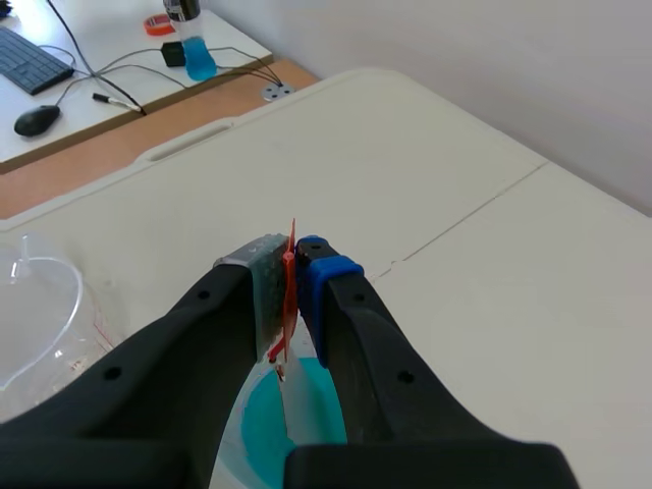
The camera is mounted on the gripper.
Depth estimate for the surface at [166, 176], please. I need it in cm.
The camera is 41.2 cm from the surface at [166, 176].

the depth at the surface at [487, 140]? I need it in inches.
16.7 in.

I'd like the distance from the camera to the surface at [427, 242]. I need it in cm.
34.7 cm, roughly.

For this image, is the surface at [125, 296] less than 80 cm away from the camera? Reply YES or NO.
YES

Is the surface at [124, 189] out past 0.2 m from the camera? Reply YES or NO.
YES

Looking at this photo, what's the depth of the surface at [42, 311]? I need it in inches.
The camera is 10.8 in from the surface at [42, 311].

